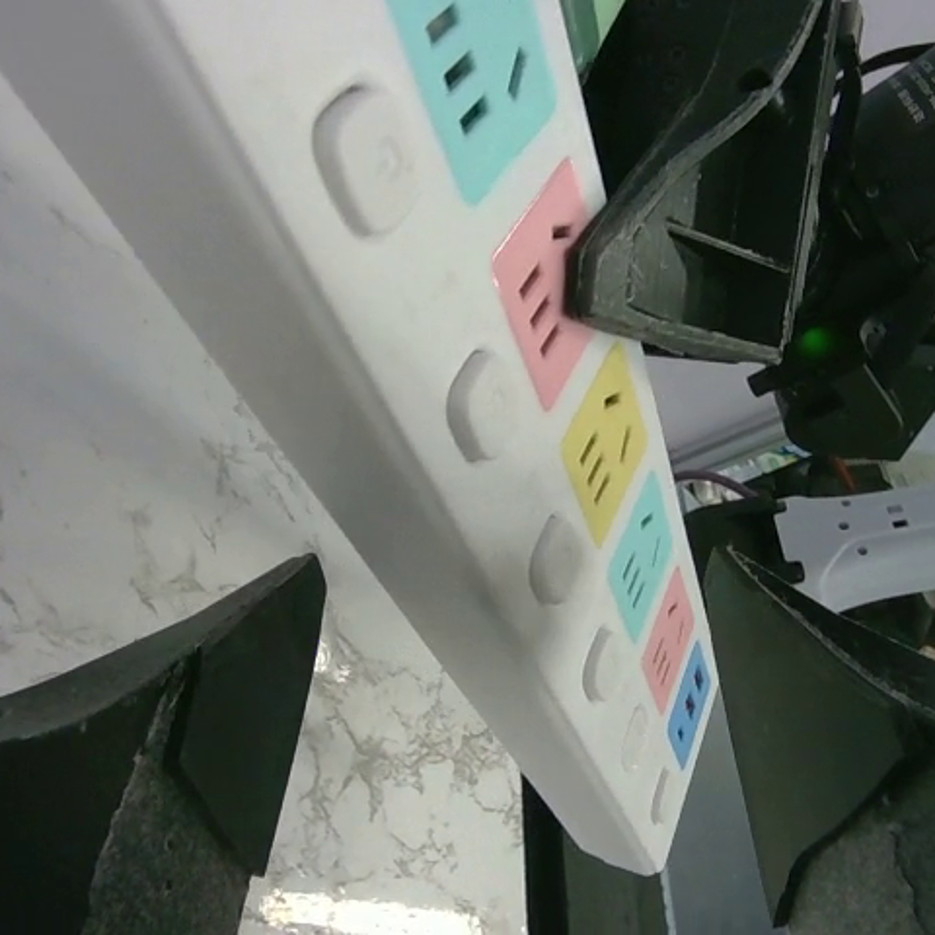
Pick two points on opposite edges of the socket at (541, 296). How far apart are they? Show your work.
True span ≈ 3.7 cm
Edges: (539, 198), (545, 408)
Span in pixels = √((545 - 539)² + (408 - 198)²) = 210 px
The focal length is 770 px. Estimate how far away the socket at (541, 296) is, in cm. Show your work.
Distance = focal length × true span / span in pixels = 770 × 3.7 / 210 = 13.6 cm
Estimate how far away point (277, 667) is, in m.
0.121
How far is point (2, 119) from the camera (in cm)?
28.7
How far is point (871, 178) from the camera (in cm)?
25.4
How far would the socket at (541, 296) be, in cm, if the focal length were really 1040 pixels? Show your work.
Distance = focal length × true span / span in pixels = 1040 × 3.7 / 210 = 18.3 cm
